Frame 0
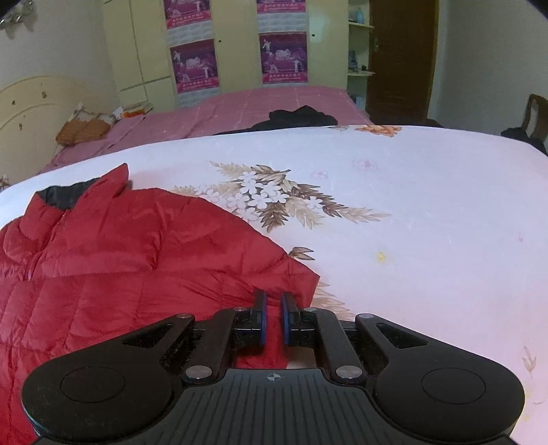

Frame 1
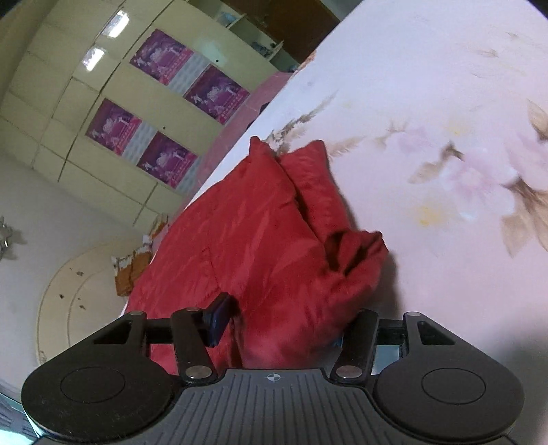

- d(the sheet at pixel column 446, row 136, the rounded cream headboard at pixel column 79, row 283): 189.0 cm.
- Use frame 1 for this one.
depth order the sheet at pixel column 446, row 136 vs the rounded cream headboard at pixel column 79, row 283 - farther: The rounded cream headboard.
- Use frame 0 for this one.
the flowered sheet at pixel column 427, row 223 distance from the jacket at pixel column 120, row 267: 26.7 cm.
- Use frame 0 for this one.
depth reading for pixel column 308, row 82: 187.6 cm.
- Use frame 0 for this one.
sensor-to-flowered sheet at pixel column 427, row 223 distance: 21.0 cm.
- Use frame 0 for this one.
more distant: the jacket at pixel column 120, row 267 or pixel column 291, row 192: Pixel column 291, row 192.
